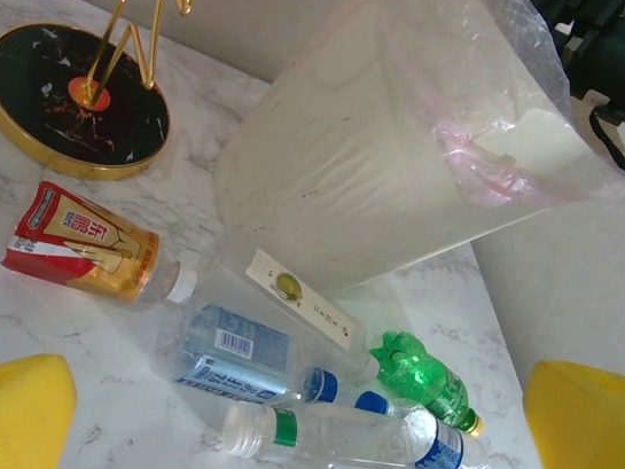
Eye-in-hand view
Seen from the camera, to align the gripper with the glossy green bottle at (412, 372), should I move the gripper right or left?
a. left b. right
b
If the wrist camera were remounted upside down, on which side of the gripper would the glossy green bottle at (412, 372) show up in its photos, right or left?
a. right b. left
b
